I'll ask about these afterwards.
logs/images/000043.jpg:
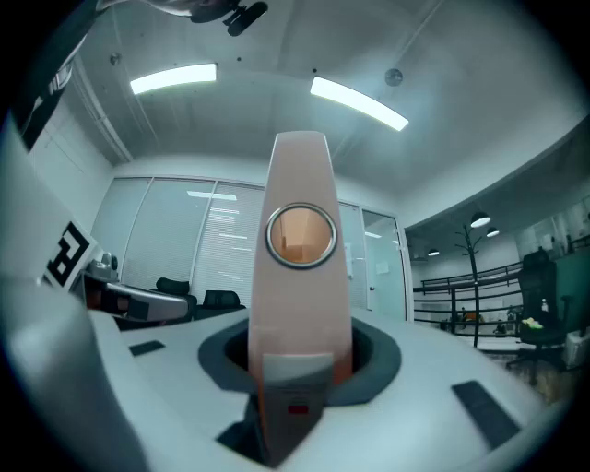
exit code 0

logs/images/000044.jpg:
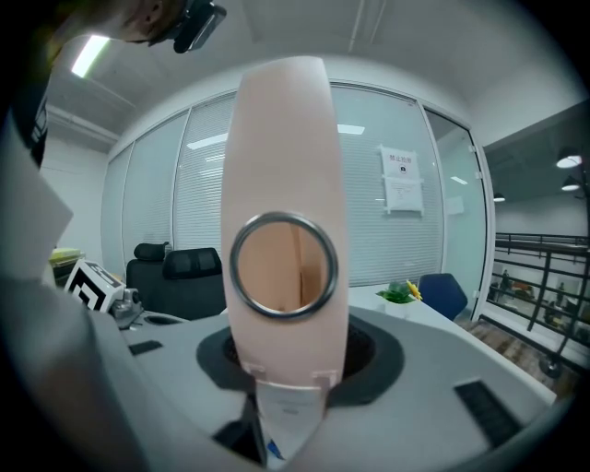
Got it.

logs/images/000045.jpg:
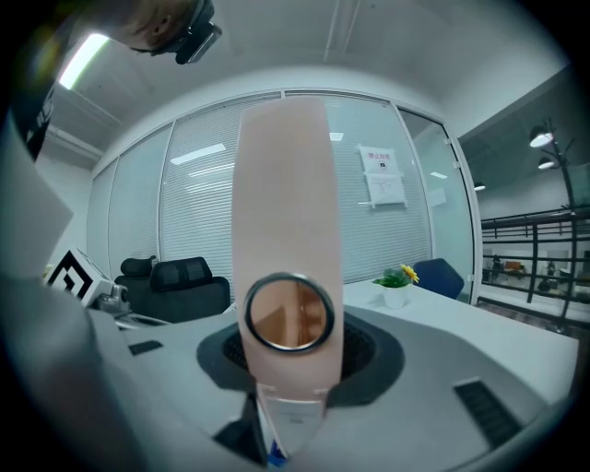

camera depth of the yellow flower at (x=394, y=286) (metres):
0.45
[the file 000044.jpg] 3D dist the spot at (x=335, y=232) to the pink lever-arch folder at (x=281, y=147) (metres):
0.05
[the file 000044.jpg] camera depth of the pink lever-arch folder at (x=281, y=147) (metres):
0.06
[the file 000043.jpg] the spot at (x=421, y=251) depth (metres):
3.90
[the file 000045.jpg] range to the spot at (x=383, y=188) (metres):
0.90
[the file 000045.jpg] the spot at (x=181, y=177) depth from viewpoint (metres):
0.87
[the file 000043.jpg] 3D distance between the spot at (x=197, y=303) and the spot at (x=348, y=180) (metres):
2.86
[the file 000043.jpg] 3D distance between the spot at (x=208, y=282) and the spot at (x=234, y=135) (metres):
2.37
